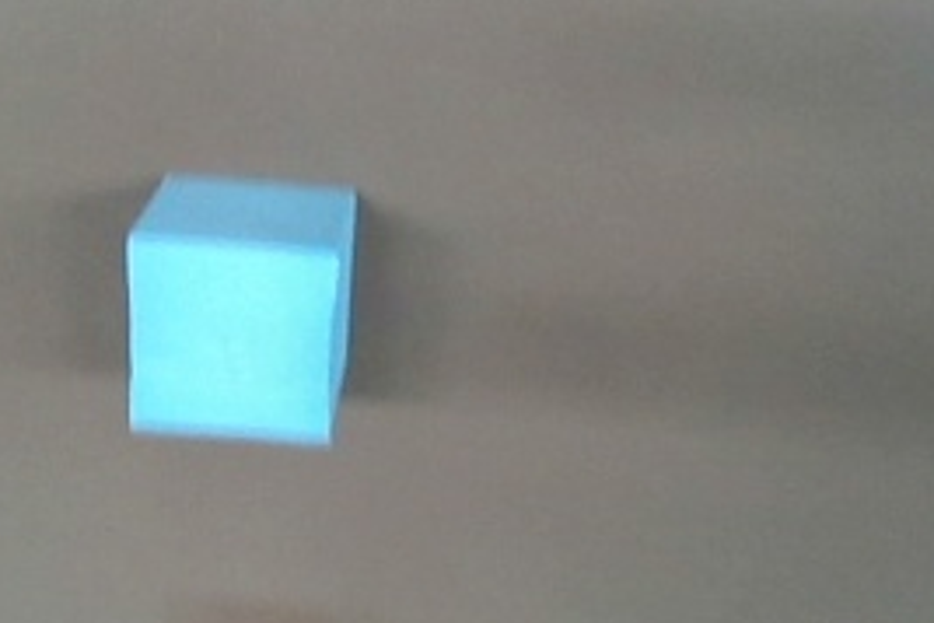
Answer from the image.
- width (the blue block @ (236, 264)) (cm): 6.2
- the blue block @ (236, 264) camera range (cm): 37.7
